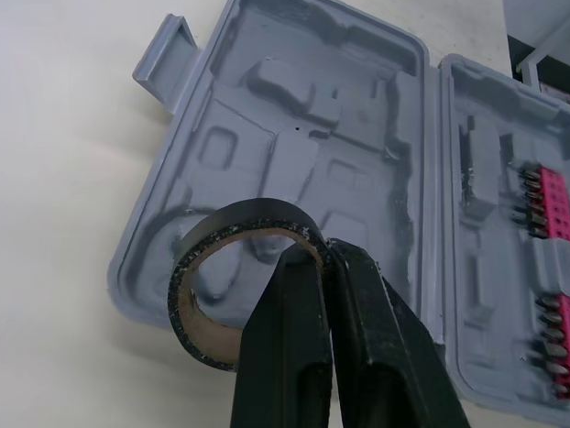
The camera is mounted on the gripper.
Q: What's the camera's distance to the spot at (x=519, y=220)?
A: 0.195 meters
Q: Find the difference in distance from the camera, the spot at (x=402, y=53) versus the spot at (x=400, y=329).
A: 0.154 meters
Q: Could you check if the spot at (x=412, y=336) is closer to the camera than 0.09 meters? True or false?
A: true
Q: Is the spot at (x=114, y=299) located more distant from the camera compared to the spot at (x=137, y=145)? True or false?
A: false
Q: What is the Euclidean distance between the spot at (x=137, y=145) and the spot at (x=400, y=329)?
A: 0.135 meters
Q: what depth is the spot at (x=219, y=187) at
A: 0.150 meters
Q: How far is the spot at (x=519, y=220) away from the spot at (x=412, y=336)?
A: 0.170 meters
